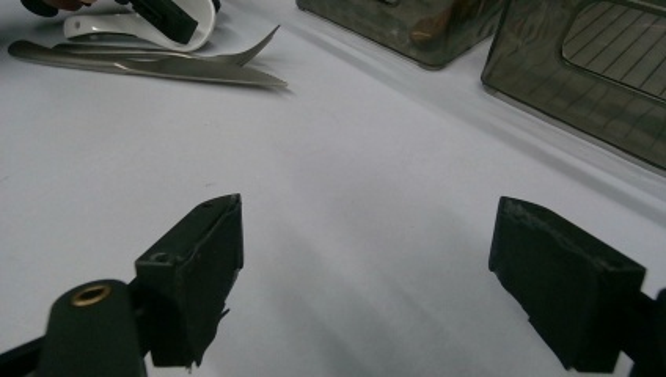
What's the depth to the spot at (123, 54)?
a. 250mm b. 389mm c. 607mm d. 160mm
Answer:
a. 250mm
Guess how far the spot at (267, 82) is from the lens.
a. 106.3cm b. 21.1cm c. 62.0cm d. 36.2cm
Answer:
b. 21.1cm
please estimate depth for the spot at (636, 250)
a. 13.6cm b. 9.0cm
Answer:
a. 13.6cm
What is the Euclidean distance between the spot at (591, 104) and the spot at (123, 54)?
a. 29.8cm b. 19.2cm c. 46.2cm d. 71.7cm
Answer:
a. 29.8cm
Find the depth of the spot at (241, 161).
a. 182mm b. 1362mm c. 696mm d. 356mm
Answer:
a. 182mm
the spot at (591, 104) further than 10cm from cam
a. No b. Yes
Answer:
b. Yes
